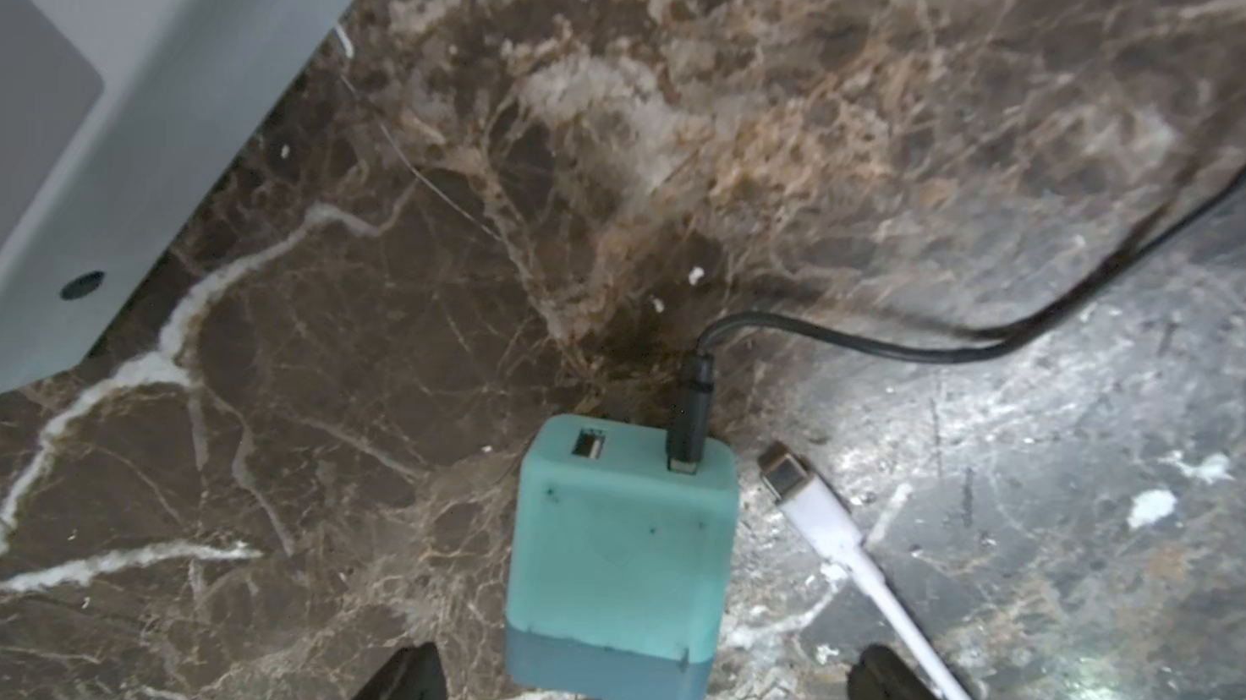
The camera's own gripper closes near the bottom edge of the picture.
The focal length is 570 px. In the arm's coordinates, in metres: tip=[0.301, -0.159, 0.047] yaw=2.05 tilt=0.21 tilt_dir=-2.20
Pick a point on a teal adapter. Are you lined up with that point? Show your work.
Teal adapter: at (622, 560)
Spot straight below the gripper: (647, 629)
Gap right in the picture ≈ -0.005 m
Gap up in the picture ≈ 0.013 m
Picture right, in the arm's axes = (cos(yaw), sin(yaw)) = (cos(2.05), sin(2.05)) = (-0.461, 0.887)
Picture up, in the arm's axes = (-sin(yaw), cos(yaw)) = (-0.887, -0.461)
Move = gap right · picture right + gap up · picture up = -0.005 · (-0.461, 0.887) + 0.013 · (-0.887, -0.461) = (-0.009, -0.010) m
Goal = tip + move = (0.301, -0.159) + (-0.009, -0.010) = (0.292, -0.169) m
Distance to move = √((-0.009)² + (-0.010)²) = 0.013 m
Lined up (within 0.02 m)? 0.013 < 0.02, so yes
